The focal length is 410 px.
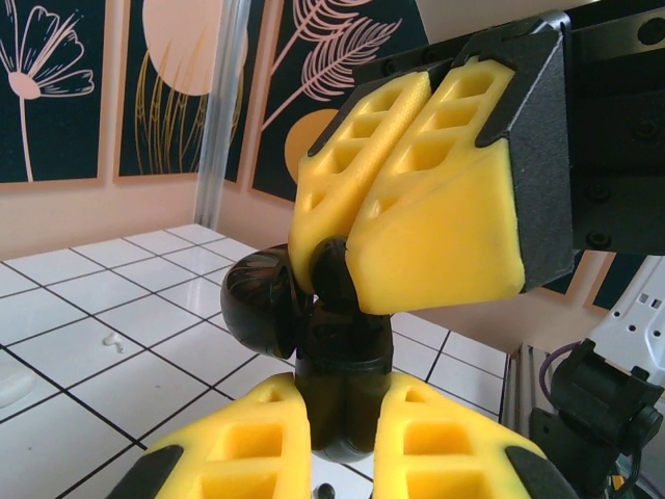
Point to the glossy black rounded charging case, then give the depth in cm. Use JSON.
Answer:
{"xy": [335, 359], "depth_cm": 7.8}

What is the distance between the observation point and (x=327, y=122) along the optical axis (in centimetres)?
81.9

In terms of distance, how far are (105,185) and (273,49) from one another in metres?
0.422

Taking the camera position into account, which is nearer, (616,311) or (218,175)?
(616,311)

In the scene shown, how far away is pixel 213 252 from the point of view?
80.5cm

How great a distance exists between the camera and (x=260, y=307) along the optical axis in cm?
7.8

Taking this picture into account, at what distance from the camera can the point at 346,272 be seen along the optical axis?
0.083 m

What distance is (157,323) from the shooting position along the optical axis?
0.539m

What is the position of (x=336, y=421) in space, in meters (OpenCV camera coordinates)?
(0.001, 0.034, 0.081)

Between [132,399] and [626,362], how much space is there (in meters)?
0.477

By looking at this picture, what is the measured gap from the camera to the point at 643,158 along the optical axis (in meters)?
0.107

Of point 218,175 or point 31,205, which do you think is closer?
point 31,205

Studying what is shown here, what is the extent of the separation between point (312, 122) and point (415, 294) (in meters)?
0.799

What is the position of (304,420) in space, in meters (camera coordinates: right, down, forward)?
(-0.004, 0.029, 0.070)

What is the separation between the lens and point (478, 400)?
1.784 ft

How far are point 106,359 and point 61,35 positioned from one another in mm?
463

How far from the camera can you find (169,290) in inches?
24.66

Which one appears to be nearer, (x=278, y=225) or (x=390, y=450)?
(x=390, y=450)
